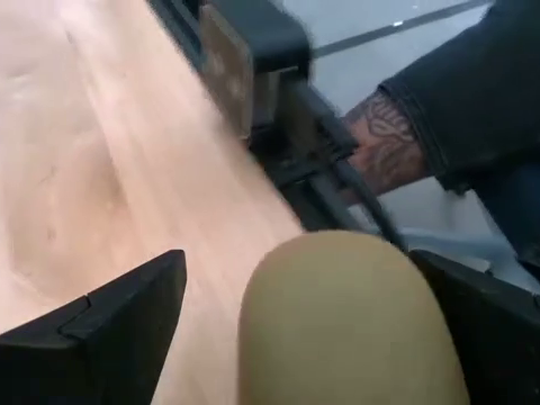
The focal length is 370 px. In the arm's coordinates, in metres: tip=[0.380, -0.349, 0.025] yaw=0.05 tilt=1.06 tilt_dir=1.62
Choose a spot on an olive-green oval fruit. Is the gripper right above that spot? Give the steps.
Olive-green oval fruit: pixel (354, 321)
Where the gripper would land: (301, 269)
Offset right in the picture ≈ 0.009 m
Offset up in the picture ≈ -0.025 m
Picture right, in the arm's axes = (cos(yaw), sin(yaw)) = (cos(0.05), sin(0.05)) = (0.999, 0.050)
Picture up, in the arm's axes = (-sin(yaw), cos(yaw)) = (-0.050, 0.999)
Move = offset right × picture right + offset up × picture up = 0.009 × (0.999, 0.050) + (-0.025) × (-0.050, 0.999) = (0.010, -0.025) m
New position = tip + move = (0.380, -0.349) + (0.010, -0.025) = (0.390, -0.374) m
Length of the move = √(0.010² + (-0.025)²) = 0.027 m
Lined up (within 0.02 m)? 0.027 ≥ 0.02, so no
